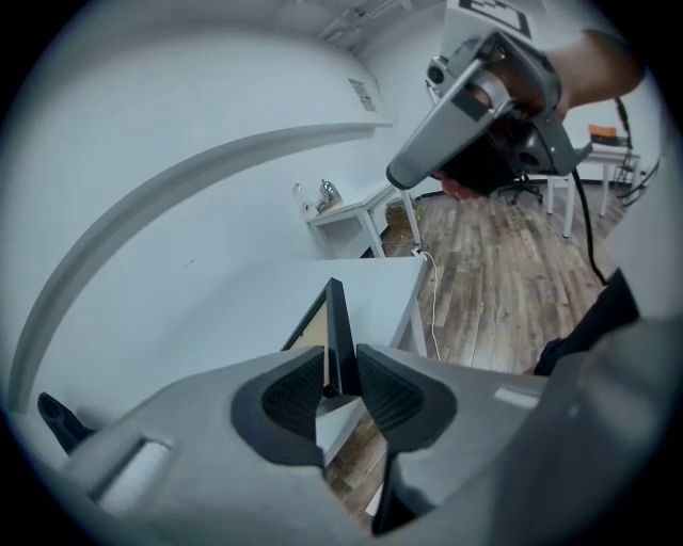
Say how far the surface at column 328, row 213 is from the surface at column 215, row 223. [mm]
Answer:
746 millimetres
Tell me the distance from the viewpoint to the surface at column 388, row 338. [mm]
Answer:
180 millimetres
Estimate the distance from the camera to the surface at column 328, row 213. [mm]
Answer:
1107 millimetres
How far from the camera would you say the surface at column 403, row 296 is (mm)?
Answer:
221 millimetres
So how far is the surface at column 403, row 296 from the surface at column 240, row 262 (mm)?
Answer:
1040 millimetres
